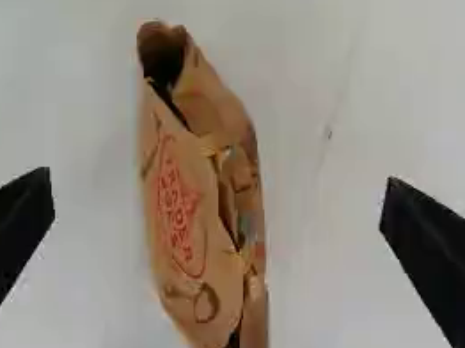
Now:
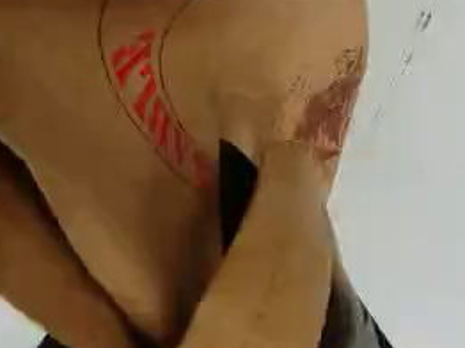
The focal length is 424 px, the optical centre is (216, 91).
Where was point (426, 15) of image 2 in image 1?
[328, 131]
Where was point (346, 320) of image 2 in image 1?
on the gripper
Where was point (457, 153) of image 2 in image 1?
[360, 219]
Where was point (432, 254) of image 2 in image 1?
[356, 295]
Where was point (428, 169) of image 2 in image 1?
[344, 231]
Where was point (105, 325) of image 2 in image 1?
on the gripper
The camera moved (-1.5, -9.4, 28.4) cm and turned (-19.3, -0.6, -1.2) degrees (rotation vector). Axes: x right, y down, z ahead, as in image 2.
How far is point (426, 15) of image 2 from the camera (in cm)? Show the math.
Same point in image 1: (328, 131)
Lens distortion: small
Corrected for the turn = (328, 131) rotated by (19.3, 0.6, 1.2) degrees = (336, -12)
Disparity in x = 336 - 426 = -90 px
Pixels from centre = 336 - 216 = 120 px
Depth = (focal length × move right - pixels from centre × move ahead) / disparity = (424 × (-1.5) - 120 × 28.4) / (-90) = (-636 - 3408) / (-90) = -4044 / (-90) = 44.9 cm
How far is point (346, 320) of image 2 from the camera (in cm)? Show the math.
Same point in image 1: it moves with the camera, so can't triangulate
Depth by eye ≈ 11.0 cm
